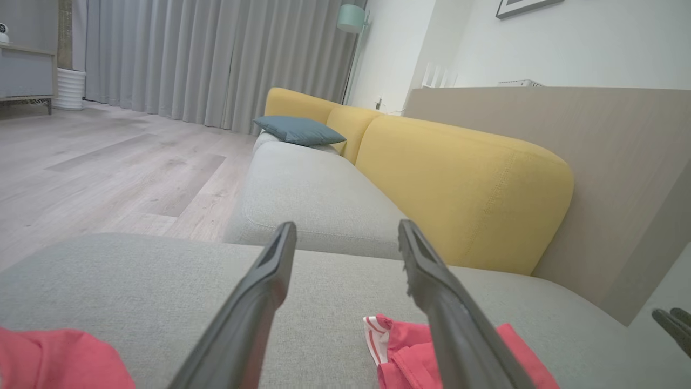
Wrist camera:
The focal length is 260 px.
Camera distance of the spot at column 123, row 303, in cm?
Answer: 27.6 centimetres
Camera distance of the spot at column 95, row 80, in cm?
Answer: 284.9 centimetres
From where this photo was taken, how far away is the spot at column 435, row 108, in cm?
Answer: 152.6 centimetres
How far from the camera would you say the spot at column 583, row 180 is, in cm?
Answer: 74.0 centimetres
Give me the range from the camera to the spot at column 597, row 164. Give it in cm.
Answer: 70.9 centimetres
Can you tell how far the spot at column 129, row 289 is from the camera, in cm?
Answer: 29.6 centimetres
Guess how far the spot at column 119, row 142 is from the lens. Give it in cm.
Answer: 186.0 centimetres
